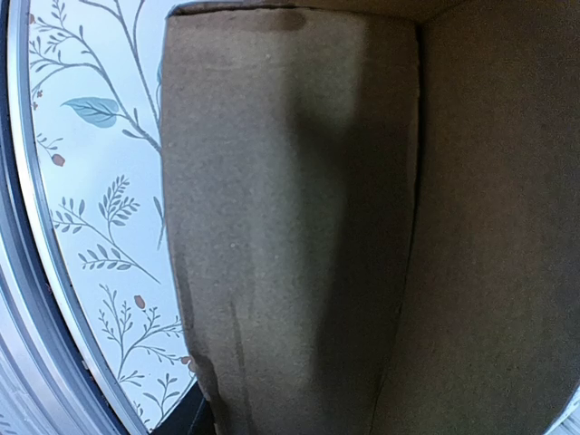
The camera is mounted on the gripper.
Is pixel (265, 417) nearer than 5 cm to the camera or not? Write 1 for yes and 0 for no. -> 0
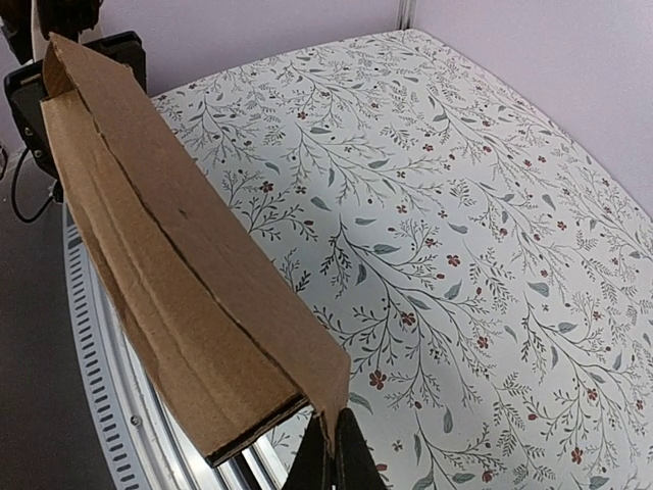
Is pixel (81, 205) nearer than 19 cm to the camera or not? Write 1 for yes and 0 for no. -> 1
